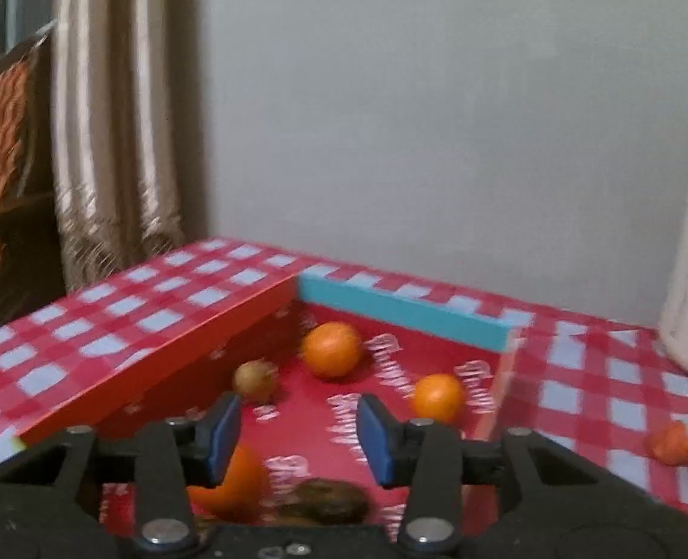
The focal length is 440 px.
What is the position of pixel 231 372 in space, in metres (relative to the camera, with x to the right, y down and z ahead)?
(-0.072, 0.059, 0.278)

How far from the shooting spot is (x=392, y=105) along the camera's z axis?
0.49m

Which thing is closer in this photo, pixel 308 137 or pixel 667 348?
pixel 667 348

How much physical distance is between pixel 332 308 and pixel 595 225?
30.7cm

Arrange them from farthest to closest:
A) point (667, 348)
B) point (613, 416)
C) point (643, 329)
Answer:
point (643, 329), point (667, 348), point (613, 416)

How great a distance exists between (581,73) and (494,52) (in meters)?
0.10

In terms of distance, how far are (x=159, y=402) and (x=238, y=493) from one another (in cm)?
7.9

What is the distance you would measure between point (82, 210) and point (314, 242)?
1.148 ft

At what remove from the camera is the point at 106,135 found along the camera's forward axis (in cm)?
55.4

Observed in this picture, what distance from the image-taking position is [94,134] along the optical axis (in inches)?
21.35

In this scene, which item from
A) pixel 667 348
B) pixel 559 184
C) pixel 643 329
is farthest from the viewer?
pixel 559 184

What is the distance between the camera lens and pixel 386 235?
55.0 centimetres

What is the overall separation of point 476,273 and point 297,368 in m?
0.28

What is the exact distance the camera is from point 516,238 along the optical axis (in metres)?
0.47

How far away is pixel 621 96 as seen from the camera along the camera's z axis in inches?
14.54

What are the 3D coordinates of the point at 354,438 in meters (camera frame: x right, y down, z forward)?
(0.007, 0.091, 0.247)

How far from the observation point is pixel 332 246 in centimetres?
59.1

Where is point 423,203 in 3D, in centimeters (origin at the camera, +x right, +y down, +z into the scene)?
(9.3, -8.8, 51.5)

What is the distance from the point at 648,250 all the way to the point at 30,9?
1694mm

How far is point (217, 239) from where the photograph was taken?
593mm

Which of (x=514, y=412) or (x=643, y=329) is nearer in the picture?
(x=514, y=412)

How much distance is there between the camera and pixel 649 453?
0.23 m

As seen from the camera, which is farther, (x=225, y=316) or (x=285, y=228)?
(x=285, y=228)
